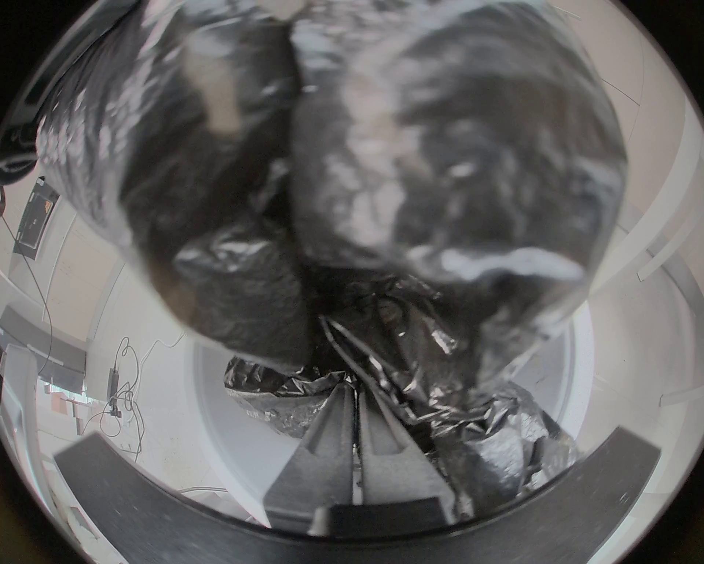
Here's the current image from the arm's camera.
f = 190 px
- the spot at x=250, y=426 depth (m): 0.282
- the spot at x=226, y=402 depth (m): 0.320
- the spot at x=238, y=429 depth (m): 0.281
